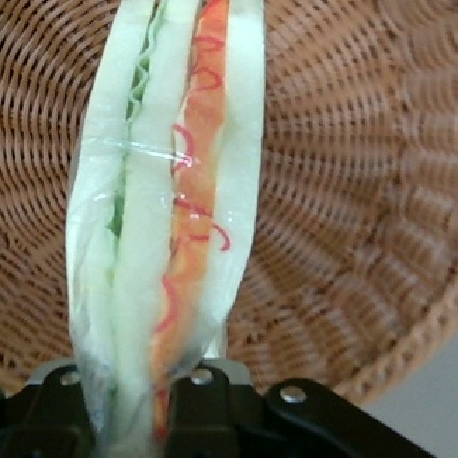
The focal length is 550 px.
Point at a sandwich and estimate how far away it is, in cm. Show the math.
Position in the image: (169, 225)
Endpoints: (66, 228), (251, 246)
Span in pixels = sqrt((251 - 66)^2 + (246 - 228)^2) = 186 px
Actual span: about 5.0 cm
Distance from the camera = focal length * actual span / span in pixels = 550 * 5.0 / 186 = 14.8 cm
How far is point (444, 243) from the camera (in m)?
0.233
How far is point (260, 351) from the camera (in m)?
0.278
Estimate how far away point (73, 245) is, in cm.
14.5
